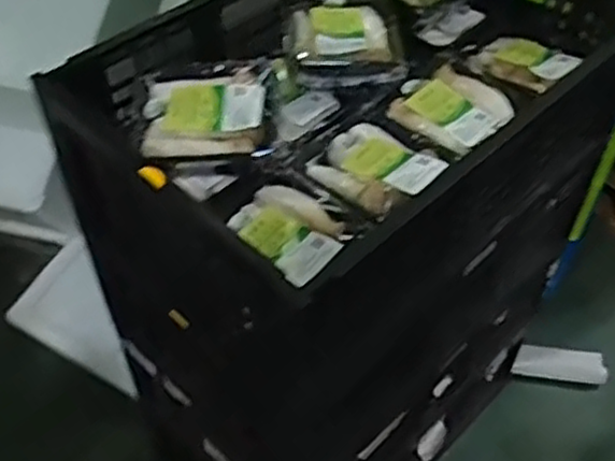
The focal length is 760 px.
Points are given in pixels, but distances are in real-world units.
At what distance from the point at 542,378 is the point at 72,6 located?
109.0cm

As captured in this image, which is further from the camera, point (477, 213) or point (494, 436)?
point (494, 436)

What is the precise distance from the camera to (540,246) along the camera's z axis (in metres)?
1.07

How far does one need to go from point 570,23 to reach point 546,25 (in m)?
0.03

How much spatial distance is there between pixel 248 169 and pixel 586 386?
94.6cm

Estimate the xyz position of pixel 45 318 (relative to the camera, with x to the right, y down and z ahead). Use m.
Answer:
(-0.499, 0.168, 1.465)

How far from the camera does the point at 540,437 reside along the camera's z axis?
4.407ft

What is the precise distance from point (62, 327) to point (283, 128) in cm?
80.6

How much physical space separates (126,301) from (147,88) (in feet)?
0.97

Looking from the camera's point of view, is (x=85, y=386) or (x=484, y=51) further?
(x=85, y=386)

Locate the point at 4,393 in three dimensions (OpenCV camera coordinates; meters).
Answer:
(-0.550, 0.298, 1.397)

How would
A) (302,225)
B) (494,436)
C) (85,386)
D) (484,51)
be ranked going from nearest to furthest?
(302,225), (484,51), (494,436), (85,386)

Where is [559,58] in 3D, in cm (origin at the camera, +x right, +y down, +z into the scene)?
(30.6, -20.9, 91.2)

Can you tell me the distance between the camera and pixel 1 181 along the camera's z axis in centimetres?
142.0

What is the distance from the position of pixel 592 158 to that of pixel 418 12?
1.020ft

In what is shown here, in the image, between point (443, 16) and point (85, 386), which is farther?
point (85, 386)

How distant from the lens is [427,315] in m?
0.85

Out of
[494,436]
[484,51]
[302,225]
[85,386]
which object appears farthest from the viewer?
[85,386]

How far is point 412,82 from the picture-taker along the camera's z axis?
883 mm

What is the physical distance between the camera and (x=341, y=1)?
3.046ft

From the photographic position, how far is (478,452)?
1.28 metres

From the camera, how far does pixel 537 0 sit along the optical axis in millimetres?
947

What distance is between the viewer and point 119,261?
35.99 inches
